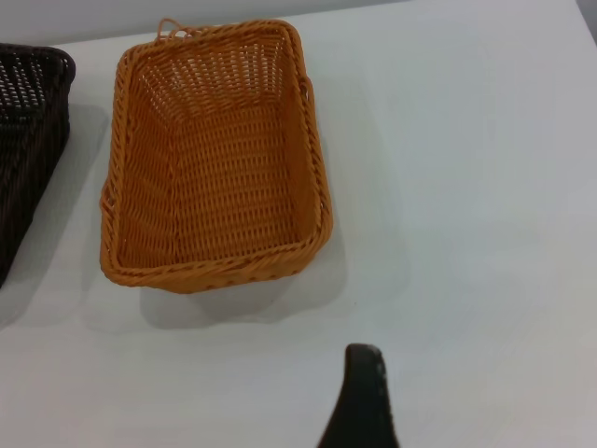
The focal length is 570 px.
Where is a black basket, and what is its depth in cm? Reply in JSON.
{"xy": [35, 74], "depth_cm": 65.7}
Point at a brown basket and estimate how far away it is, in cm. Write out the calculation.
Pixel: (215, 201)
Edges: (111, 156), (321, 156)
Size in the image = 321 − 111 = 210 px
Real size ≈ 19.9 cm
Depth = focal length × real size / size in the image = 570 × 19.9 / 210 = 54.0 cm
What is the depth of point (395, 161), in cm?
58.8
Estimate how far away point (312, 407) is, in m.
0.469
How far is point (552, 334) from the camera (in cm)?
47.6
